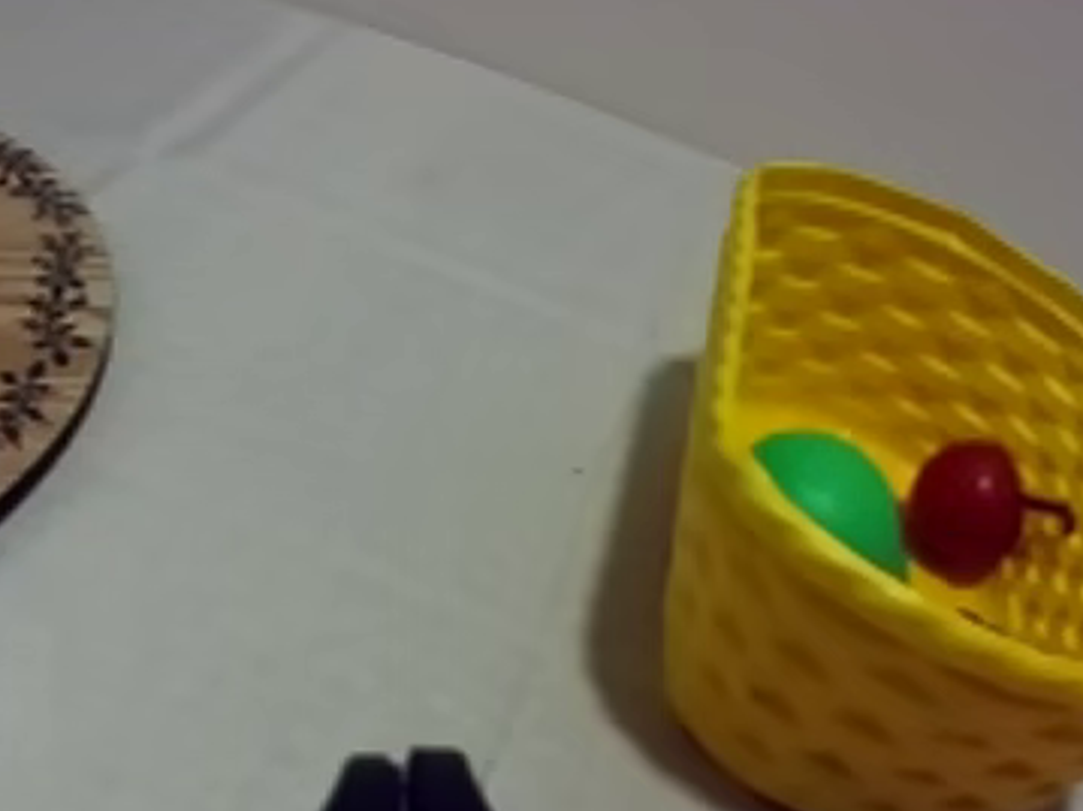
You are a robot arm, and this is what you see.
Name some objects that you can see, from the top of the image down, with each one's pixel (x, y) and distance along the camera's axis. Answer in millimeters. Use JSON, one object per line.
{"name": "green ball", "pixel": [822, 474], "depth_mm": 351}
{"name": "red cherry", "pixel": [966, 504], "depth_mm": 401}

